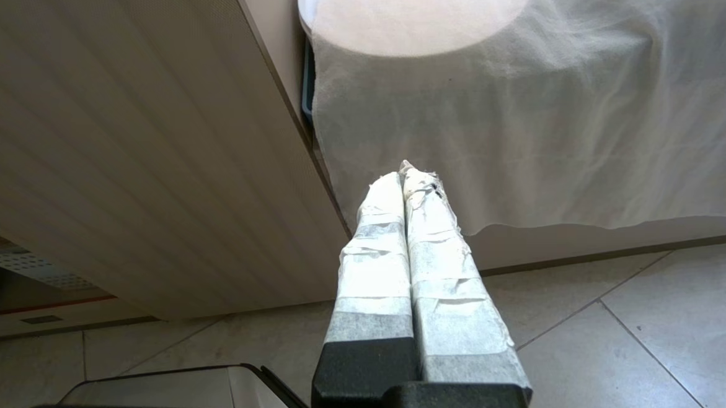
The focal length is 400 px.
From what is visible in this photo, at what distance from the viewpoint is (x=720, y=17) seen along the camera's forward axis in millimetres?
359

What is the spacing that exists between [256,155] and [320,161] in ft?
0.229

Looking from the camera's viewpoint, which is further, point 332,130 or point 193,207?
point 193,207

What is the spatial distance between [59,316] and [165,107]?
66.6 cm

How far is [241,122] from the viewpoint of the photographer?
14.83 inches

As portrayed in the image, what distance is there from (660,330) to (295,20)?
724 mm

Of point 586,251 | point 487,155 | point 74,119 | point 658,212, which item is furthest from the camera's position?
point 586,251

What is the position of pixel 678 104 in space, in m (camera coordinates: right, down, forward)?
(0.335, -0.106, 0.411)

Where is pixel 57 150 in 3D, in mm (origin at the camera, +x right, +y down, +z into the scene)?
(-291, -51, 382)

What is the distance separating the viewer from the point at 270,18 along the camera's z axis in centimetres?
34.0

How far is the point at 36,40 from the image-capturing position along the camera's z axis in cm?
29.1

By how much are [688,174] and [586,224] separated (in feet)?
0.471

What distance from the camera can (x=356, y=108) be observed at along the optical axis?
39.1 centimetres

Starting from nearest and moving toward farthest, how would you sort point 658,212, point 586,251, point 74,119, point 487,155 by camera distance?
point 74,119
point 487,155
point 658,212
point 586,251

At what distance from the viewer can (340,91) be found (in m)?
0.383

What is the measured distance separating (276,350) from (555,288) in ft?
1.728

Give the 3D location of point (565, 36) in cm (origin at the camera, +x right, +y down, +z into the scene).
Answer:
(19.7, -16.4, 38.1)

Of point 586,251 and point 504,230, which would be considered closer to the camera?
point 504,230

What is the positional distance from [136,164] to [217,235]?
150 mm

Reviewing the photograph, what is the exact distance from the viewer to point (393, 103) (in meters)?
0.388

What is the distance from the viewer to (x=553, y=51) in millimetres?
377

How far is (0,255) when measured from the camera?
0.683 m

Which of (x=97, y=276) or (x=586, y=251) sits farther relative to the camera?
(x=586, y=251)
